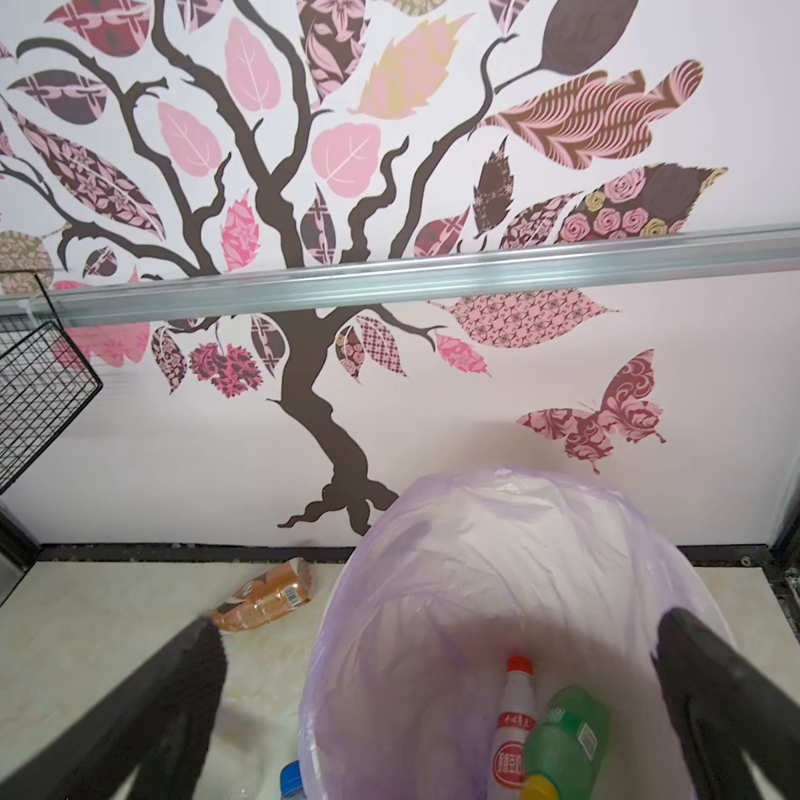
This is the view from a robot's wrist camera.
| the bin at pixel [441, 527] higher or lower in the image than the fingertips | higher |
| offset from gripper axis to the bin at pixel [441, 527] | right 0.6 cm and down 19.9 cm |
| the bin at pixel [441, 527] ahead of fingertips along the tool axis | 23.7 cm |
